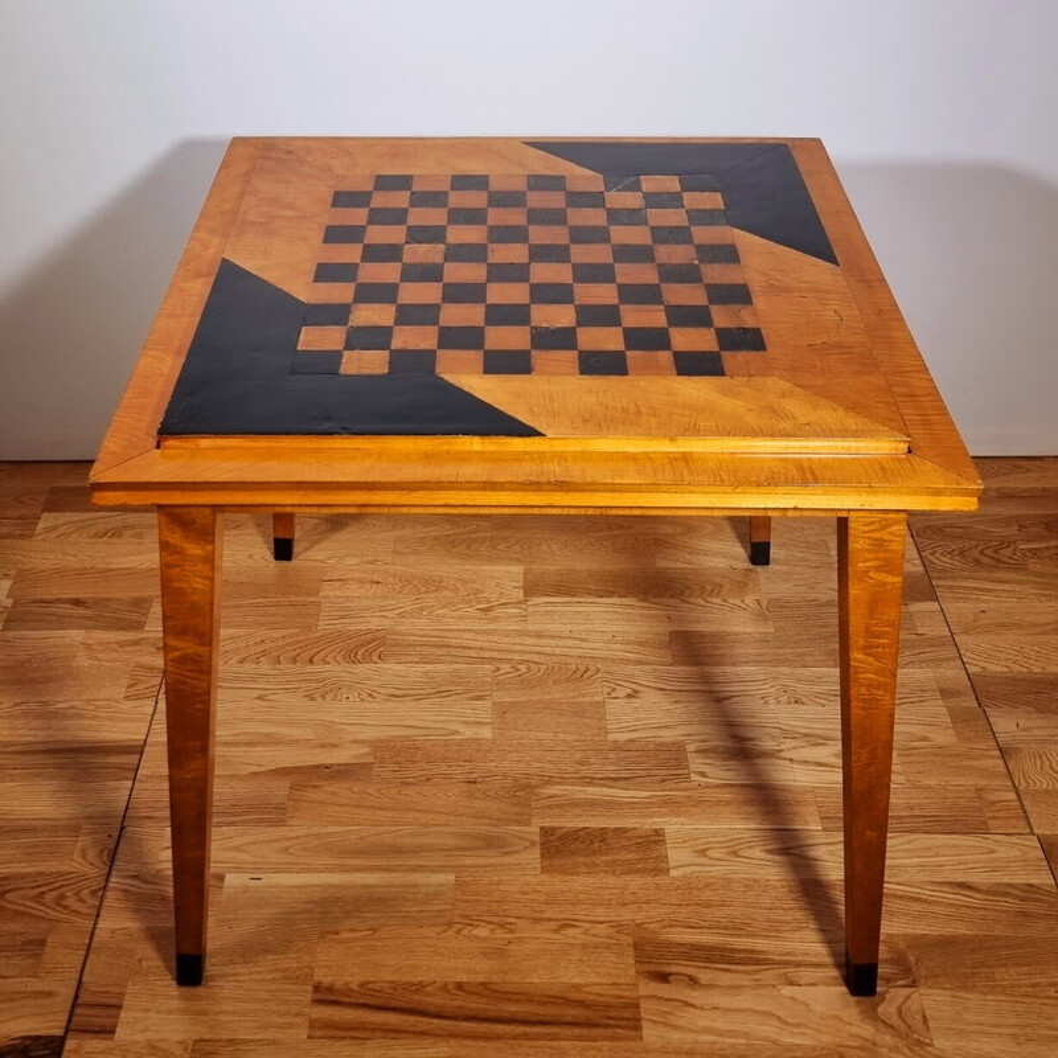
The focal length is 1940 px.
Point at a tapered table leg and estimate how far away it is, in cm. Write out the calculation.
Pixel: (865, 724)
Edge pixels: (861, 993), (873, 513)
Apparent size = sqrt((873 - 861)^2 + (993 - 513)^2) = 480 px
Actual size ≈ 49.9 cm
Depth = focal length * actual size / apparent size = 1940 * 49.9 / 480 = 201.7 cm
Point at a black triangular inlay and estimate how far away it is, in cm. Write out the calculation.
Pixel: (304, 404)
Edge pixels: (188, 351), (537, 435)
Apparent size = sqrt((537 - 188)^2 + (435 - 351)^2) = 359 px
Actual size ≈ 36.5 cm
Depth = focal length * actual size / apparent size = 1940 * 36.5 / 359 = 197.2 cm
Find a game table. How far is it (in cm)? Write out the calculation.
Pixel: (534, 390)
Edge pixels: (138, 370), (944, 410)
Apparent size = sqrt((944 - 138)^2 + (410 - 370)^2) = 807 px
Actual size ≈ 85.2 cm
Depth = focal length * actual size / apparent size = 1940 * 85.2 / 807 = 204.8 cm
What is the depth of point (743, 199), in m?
2.352
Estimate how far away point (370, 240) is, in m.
2.254
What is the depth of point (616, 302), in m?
2.131
